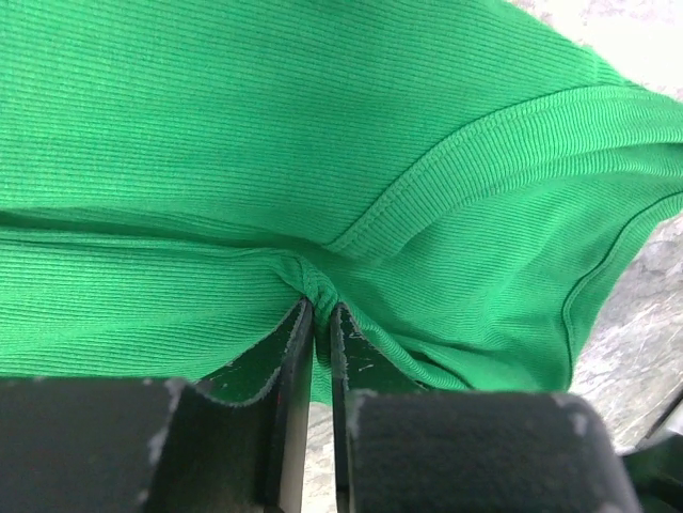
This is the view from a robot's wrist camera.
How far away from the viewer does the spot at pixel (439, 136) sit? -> Roughly 0.153 m
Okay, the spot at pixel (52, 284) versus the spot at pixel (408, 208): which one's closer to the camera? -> The spot at pixel (52, 284)
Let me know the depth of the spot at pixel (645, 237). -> Roughly 0.225 m
